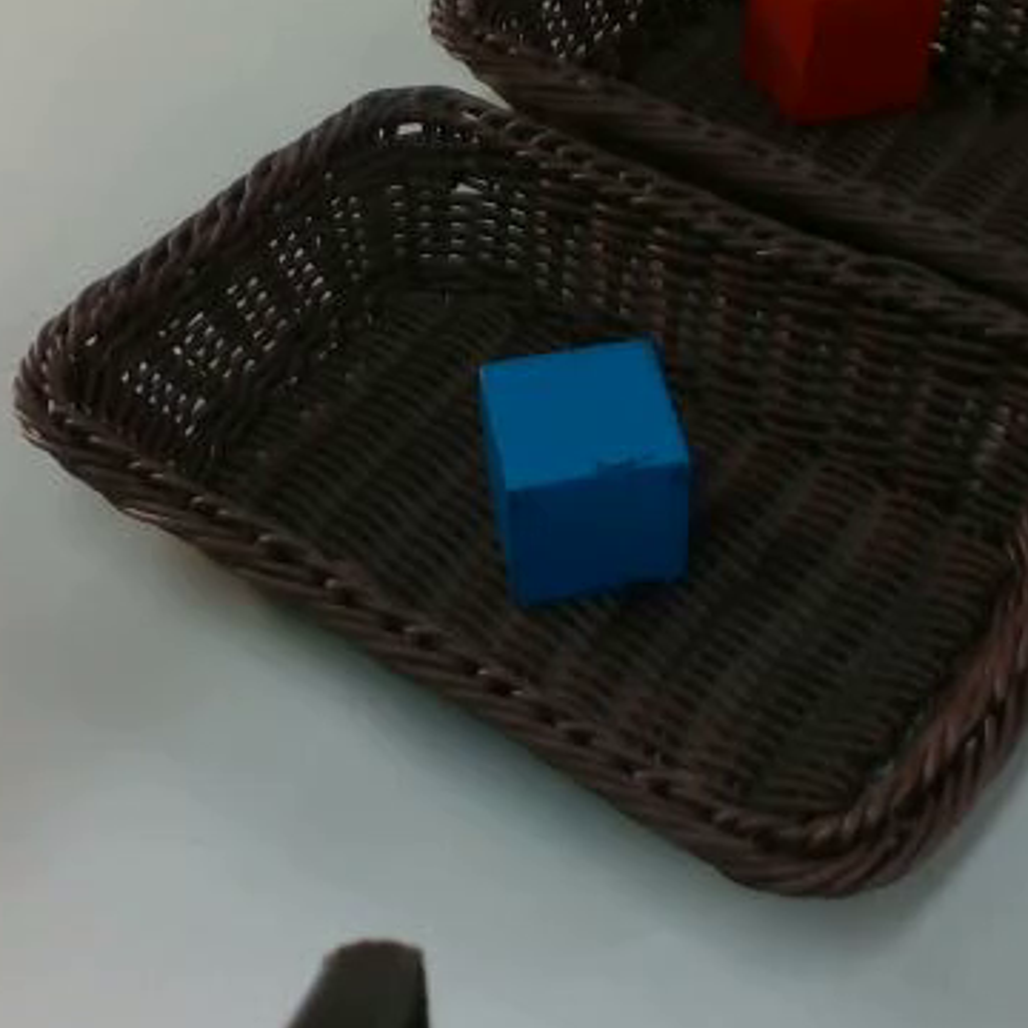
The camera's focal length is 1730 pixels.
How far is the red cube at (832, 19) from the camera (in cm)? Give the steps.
True size ≈ 6.5 cm
Edge pixels: (749, 13), (937, 27)
Size in pixels = √((937 − 749)² + (27 − 13)²) = 189 px
Depth = focal length × true size / size in pixels = 1730 × 6.5 / 189 = 59.5 cm
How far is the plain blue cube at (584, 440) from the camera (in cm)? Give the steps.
True size ≈ 6.8 cm
Edge pixels: (571, 352), (608, 592)
Size in pixels = √((608 − 571)² + (592 − 352)²) = 243 px
Depth = focal length × true size / size in pixels = 1730 × 6.8 / 243 = 48.4 cm
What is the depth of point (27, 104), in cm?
69.3
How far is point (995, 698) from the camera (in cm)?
39.7
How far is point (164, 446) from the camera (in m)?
0.525
